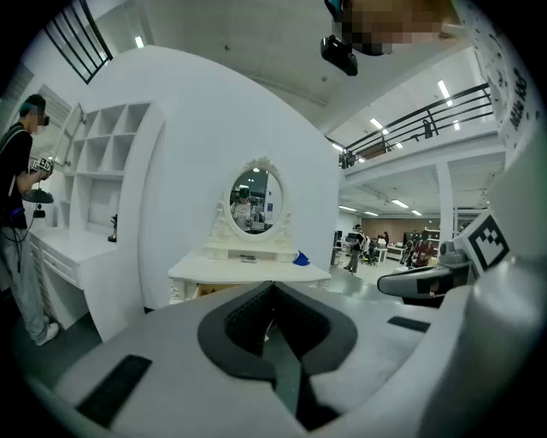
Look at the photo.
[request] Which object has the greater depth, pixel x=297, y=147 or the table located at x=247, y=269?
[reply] Pixel x=297, y=147 is deeper.
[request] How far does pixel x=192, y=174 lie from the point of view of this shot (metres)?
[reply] The camera is 0.921 m from pixel x=192, y=174.
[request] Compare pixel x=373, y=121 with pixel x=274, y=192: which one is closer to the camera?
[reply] Pixel x=274, y=192 sits closer.
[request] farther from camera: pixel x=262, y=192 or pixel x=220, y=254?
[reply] My answer is pixel x=262, y=192.
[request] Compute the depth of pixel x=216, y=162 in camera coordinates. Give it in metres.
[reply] Roughly 0.974 m from the viewpoint.
